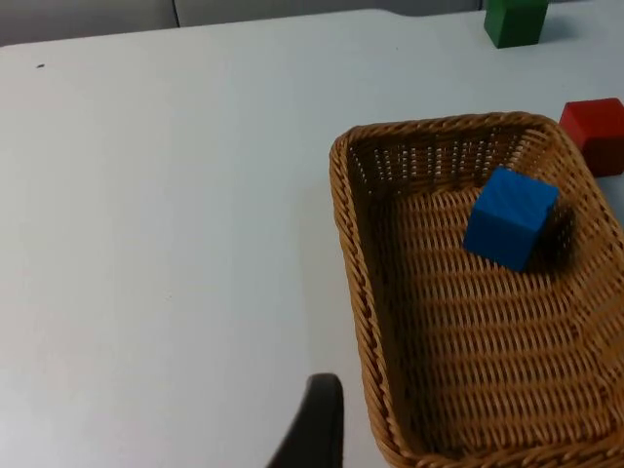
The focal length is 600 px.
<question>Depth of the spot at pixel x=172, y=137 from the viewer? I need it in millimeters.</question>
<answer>About 611 mm</answer>
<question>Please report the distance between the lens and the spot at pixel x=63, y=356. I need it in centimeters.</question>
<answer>About 45.1 cm</answer>
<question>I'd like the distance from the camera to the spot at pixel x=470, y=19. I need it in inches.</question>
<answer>About 29.0 in</answer>
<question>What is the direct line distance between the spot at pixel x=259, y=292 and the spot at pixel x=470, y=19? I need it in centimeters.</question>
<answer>About 46.7 cm</answer>
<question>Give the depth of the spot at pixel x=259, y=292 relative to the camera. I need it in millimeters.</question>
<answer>About 481 mm</answer>
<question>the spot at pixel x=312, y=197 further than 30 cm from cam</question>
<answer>Yes</answer>
